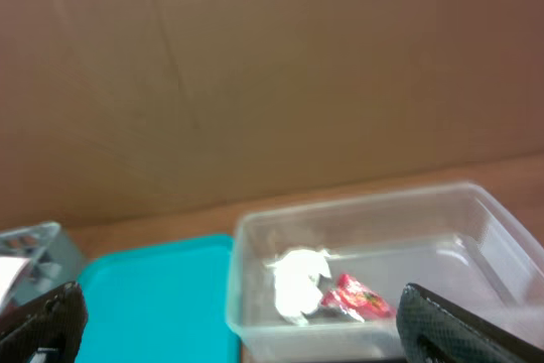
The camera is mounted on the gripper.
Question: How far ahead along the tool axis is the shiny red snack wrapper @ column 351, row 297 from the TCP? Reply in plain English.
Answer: Only counting the approach direction, the shiny red snack wrapper @ column 351, row 297 is forward of the fingertip plane by 23.2cm.

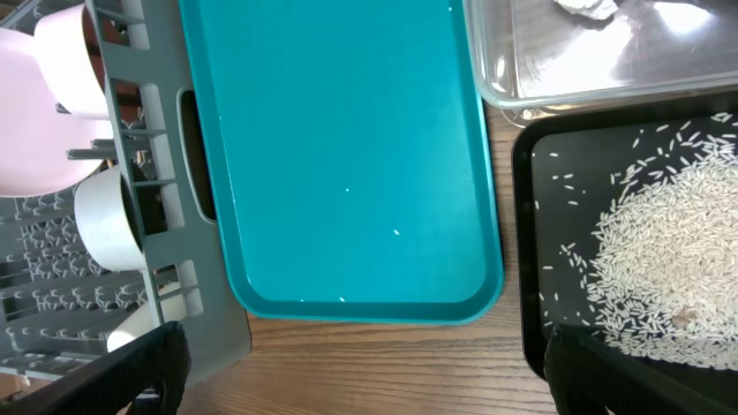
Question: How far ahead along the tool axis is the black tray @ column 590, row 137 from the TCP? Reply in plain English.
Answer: Only counting the approach direction, the black tray @ column 590, row 137 is forward of the fingertip plane by 18.9cm.

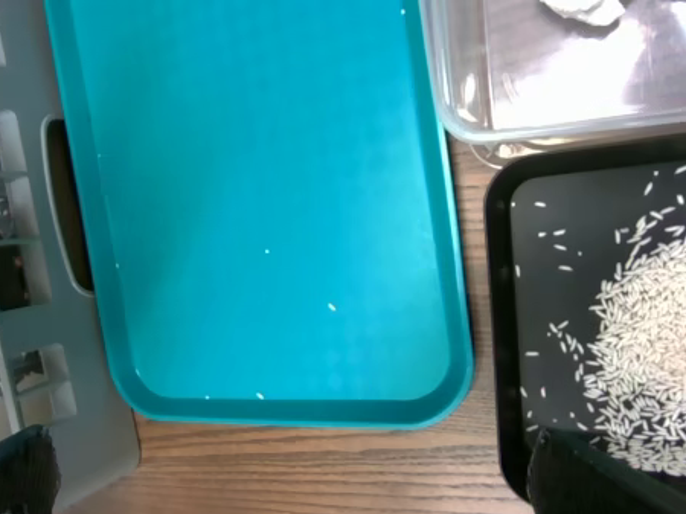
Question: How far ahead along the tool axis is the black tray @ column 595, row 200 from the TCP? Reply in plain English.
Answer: Only counting the approach direction, the black tray @ column 595, row 200 is forward of the fingertip plane by 18.5cm.

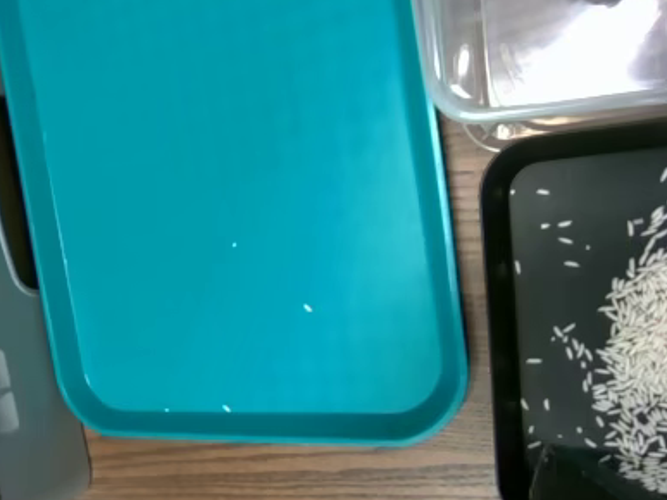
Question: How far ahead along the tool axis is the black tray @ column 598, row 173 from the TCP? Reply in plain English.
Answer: Only counting the approach direction, the black tray @ column 598, row 173 is forward of the fingertip plane by 18.8cm.

